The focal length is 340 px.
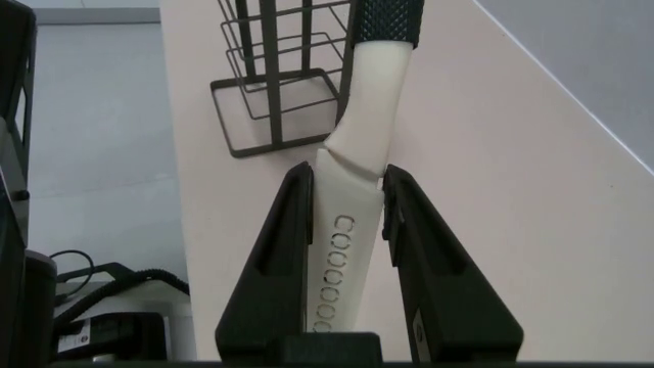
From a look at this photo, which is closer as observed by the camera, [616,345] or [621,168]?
[616,345]

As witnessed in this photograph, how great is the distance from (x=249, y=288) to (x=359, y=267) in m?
0.06

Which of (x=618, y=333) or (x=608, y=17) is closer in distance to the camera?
(x=618, y=333)

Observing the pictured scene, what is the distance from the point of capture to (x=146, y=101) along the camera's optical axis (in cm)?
138.8

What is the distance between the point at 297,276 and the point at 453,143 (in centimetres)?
33.0

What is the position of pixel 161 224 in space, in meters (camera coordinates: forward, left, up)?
(1.113, 0.534, -0.135)

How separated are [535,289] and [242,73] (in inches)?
14.51

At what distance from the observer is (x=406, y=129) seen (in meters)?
0.37

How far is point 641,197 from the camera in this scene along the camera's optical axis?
1.144 ft

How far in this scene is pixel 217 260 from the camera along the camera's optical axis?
0.899 feet

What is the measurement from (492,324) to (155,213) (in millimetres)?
1227

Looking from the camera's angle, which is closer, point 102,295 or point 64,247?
point 102,295

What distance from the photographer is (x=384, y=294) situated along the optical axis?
0.883ft

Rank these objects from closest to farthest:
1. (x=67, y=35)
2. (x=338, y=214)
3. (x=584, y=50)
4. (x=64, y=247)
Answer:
(x=338, y=214) → (x=584, y=50) → (x=64, y=247) → (x=67, y=35)

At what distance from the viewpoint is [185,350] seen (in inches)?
30.15

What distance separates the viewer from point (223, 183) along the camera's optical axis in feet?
1.02

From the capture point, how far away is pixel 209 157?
12.81 inches

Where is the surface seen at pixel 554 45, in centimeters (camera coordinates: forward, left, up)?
(49.1, -34.6, 20.6)

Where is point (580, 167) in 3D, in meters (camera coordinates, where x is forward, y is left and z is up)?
(0.363, -0.285, 0.018)

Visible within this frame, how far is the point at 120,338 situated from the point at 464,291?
909 millimetres

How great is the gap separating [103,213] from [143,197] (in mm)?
136

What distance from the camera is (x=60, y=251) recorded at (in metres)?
1.07

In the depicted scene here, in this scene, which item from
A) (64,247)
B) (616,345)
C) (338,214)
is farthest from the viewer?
(64,247)
